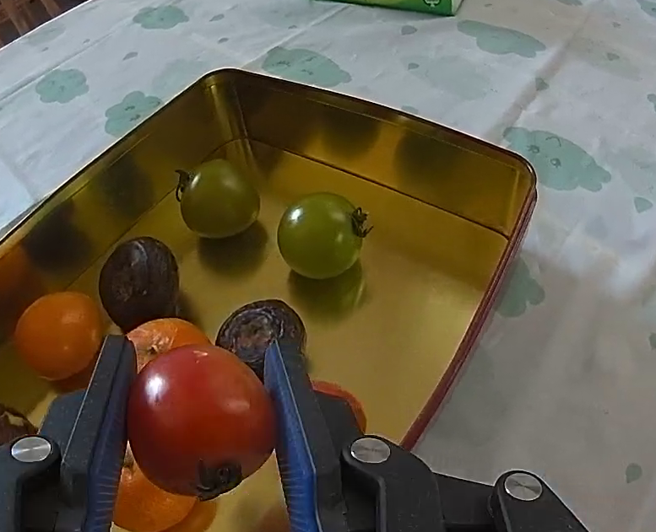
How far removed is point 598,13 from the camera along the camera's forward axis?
37.7 cm

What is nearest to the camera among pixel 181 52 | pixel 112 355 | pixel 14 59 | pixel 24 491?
pixel 24 491

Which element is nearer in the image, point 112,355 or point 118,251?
point 112,355

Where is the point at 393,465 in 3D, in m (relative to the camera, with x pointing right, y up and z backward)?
(0.012, -0.033, -0.083)

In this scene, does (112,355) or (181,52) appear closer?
(112,355)

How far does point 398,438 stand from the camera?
185mm

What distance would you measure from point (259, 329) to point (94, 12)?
0.452 metres

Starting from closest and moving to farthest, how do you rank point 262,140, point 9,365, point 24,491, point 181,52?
point 24,491 < point 9,365 < point 262,140 < point 181,52

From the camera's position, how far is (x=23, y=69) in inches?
15.66

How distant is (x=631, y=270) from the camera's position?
0.221 meters

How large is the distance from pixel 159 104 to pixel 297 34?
0.123 meters

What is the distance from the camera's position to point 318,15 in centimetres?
39.2

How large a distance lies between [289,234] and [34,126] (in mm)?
248

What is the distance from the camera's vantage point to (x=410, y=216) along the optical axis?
9.80 inches

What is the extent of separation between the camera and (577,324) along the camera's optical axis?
208mm

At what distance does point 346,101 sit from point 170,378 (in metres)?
0.169

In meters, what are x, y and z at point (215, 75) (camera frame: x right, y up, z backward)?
(-0.056, 0.100, -0.254)

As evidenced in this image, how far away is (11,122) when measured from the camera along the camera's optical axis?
340 millimetres

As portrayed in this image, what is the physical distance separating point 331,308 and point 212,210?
70 mm

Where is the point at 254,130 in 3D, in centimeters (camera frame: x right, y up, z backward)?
(-3.9, 7.5, -27.8)

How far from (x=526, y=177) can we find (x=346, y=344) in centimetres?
9.8

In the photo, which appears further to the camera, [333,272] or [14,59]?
[14,59]

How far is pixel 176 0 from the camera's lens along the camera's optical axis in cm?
45.1
